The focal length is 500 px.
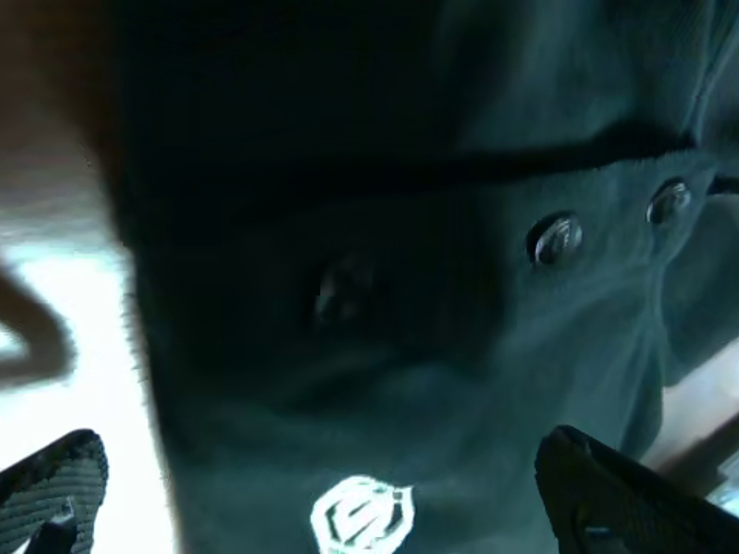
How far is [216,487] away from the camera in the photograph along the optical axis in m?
0.13

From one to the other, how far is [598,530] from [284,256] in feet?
0.25

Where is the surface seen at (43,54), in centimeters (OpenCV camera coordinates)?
(-5.2, -3.6, 7.5)

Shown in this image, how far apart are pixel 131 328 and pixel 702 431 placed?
465 millimetres

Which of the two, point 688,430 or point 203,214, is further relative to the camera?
point 688,430

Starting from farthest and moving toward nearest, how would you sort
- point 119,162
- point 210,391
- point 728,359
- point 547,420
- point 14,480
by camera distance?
point 728,359 → point 547,420 → point 210,391 → point 119,162 → point 14,480

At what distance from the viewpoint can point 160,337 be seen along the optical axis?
4.18 inches

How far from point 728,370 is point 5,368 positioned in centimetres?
45.2

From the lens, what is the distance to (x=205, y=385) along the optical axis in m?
0.12

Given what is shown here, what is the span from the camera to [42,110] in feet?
0.26

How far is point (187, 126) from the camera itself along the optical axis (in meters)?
0.09

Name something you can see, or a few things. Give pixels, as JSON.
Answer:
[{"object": "small buttons", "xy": [553, 239]}]

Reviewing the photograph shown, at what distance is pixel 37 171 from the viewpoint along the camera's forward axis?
81 mm

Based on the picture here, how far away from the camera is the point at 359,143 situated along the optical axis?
0.11 meters

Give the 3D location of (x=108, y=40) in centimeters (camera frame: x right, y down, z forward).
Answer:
(-4.4, -4.0, 8.0)

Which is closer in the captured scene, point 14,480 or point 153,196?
point 14,480

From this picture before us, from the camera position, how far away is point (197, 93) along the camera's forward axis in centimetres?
8.9
